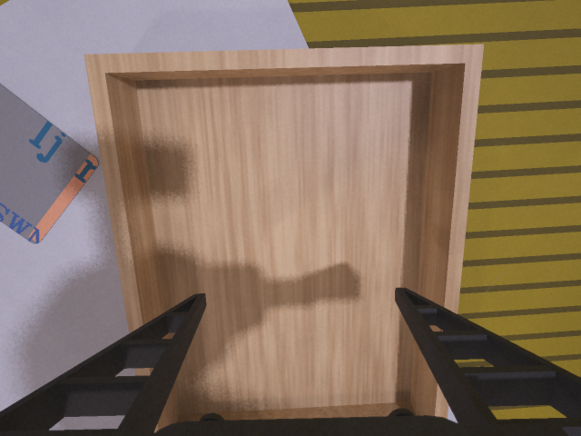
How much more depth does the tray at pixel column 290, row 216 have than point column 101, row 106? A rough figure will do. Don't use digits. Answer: two inches
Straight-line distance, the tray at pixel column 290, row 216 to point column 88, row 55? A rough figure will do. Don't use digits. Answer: four inches
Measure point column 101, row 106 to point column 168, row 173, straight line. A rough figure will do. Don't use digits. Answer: two inches
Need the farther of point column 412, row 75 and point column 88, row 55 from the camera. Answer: point column 412, row 75
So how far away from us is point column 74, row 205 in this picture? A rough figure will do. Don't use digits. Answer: seven inches
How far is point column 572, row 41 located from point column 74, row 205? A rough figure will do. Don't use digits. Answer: ten inches
